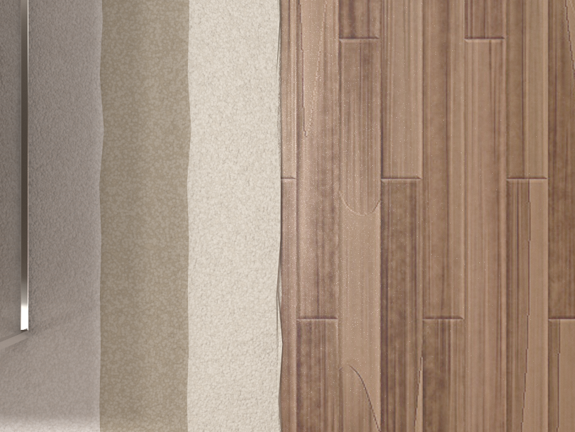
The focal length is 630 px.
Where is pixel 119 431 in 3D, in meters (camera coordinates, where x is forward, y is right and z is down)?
(1.26, -0.34, 0.44)

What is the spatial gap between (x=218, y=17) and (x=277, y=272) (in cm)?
53

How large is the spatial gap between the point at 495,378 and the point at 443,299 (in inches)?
7.6

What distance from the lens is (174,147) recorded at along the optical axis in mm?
1277

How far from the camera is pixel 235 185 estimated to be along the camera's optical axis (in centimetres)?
128

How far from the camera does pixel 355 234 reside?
4.24 feet

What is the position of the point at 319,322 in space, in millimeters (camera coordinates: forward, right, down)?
(1285, 65, 218)

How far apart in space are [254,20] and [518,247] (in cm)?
71

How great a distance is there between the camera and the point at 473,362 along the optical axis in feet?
4.24

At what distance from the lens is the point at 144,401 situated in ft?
4.14

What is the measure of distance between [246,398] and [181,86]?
65 centimetres

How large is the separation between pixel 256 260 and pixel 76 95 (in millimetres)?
496

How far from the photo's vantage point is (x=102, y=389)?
1.26 m

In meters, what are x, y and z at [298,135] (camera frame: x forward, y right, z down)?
(1.29, 0.02, -0.17)

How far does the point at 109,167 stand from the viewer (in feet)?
4.18

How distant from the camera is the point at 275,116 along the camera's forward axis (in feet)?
4.21

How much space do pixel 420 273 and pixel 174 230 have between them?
1.68ft

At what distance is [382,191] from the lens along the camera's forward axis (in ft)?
4.25
